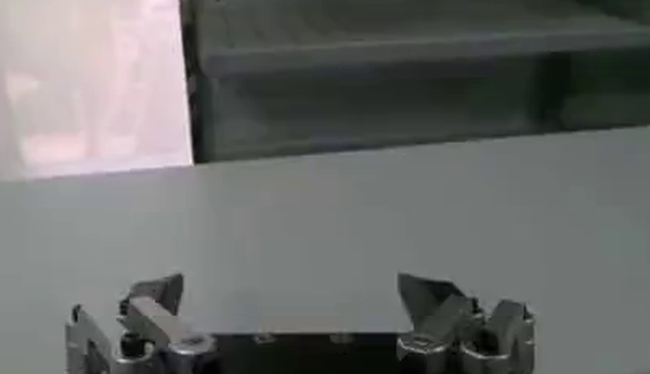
Input: Where along the depth axis is the spot at pixel <177, 104>, counting from the camera? Reply in plain English.
Output: It's roughly 1.5 metres from the lens.
Input: Say the depth of the spot at pixel <340, 70>. Reply in plain English.
Output: It's 1.3 metres away.
Input: From this vantage point, how far off is the spot at pixel <13, 227>? Reply in plain English.
Output: Estimated at 0.3 metres.
Input: The spot at pixel <427, 97> or the spot at pixel <5, 332>: which one is nearer the camera? Reply in plain English.
Output: Pretty sure it's the spot at pixel <5, 332>.
